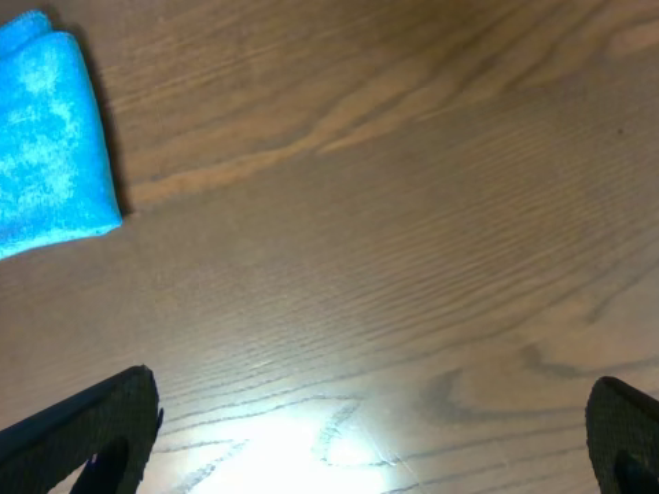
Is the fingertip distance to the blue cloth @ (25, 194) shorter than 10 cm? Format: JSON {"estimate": false}
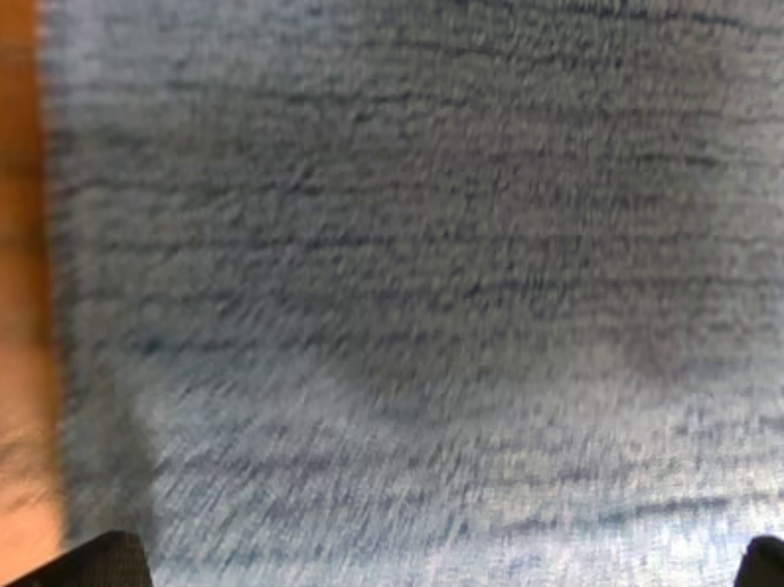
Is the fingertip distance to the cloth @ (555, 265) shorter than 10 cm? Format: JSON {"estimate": true}
